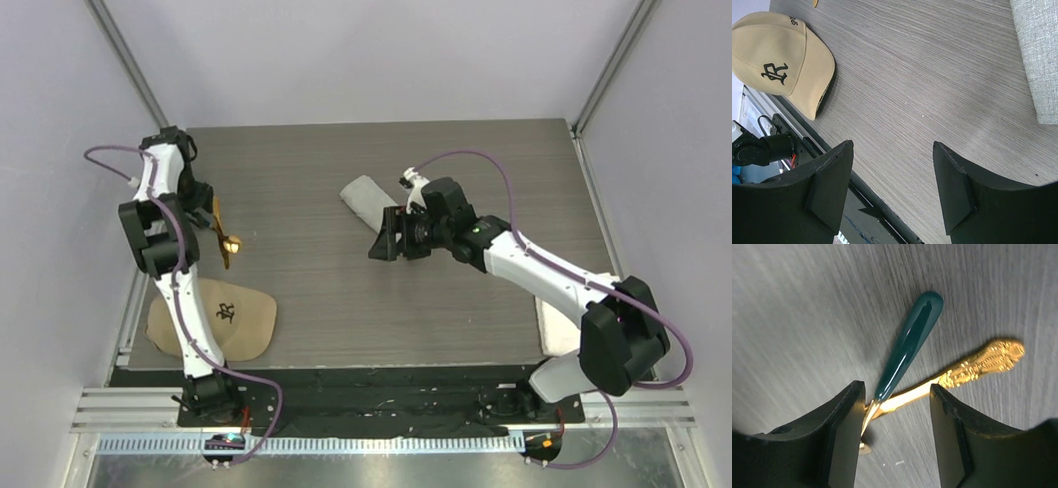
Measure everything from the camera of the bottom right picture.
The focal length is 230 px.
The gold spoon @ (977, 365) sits 156 mm from the camera.
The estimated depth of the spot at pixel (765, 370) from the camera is 174 mm.
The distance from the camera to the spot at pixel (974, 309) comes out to 135 mm.
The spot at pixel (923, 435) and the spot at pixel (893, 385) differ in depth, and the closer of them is the spot at pixel (893, 385).
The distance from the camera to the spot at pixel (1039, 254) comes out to 115 mm.
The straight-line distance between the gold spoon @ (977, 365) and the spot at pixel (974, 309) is 40 mm.
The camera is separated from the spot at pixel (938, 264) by 121 mm.
